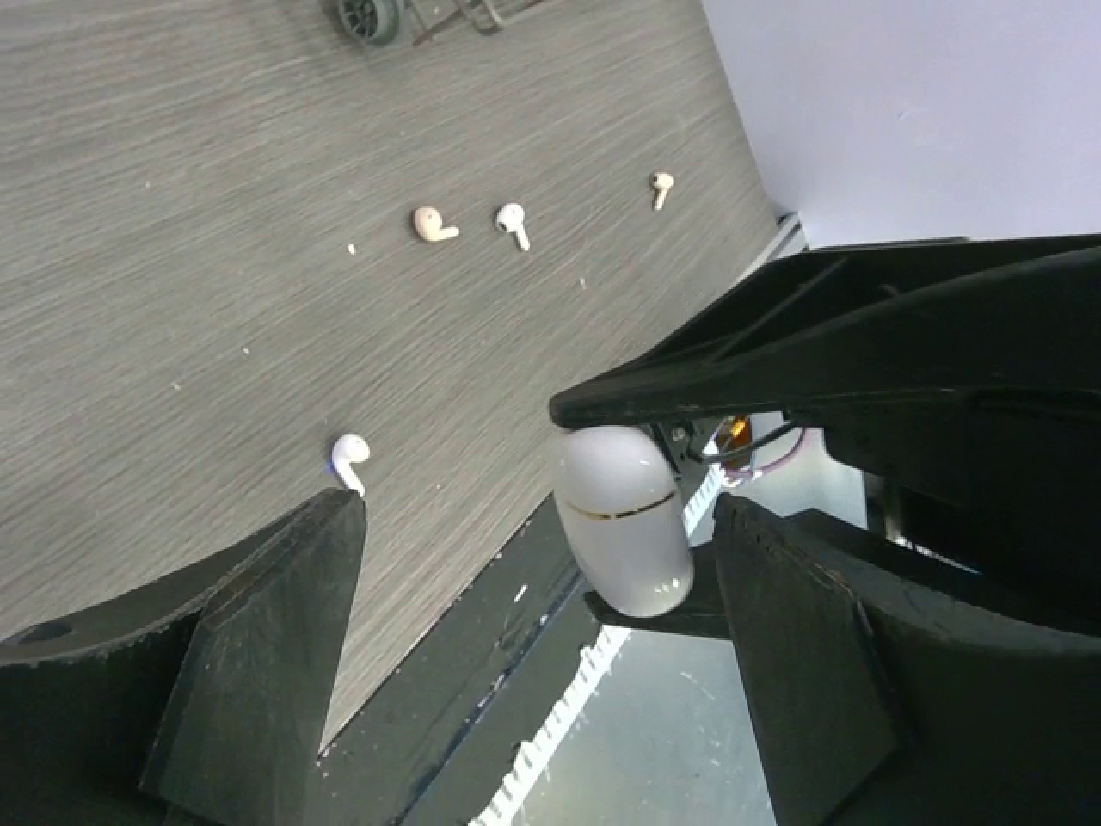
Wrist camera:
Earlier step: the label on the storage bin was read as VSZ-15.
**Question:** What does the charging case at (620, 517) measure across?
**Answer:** 26 millimetres.

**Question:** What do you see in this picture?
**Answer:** Several small wireless earbuds lie scattered on a wood-grain surface, with a glossy rounded case with a gold line near black gripper fingers.

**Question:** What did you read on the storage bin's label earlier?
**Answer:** VSZ-15

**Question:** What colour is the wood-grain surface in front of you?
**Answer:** The surface is greyish brown.

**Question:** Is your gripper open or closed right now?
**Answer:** It is open.

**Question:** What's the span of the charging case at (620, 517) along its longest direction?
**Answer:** 44 millimetres.

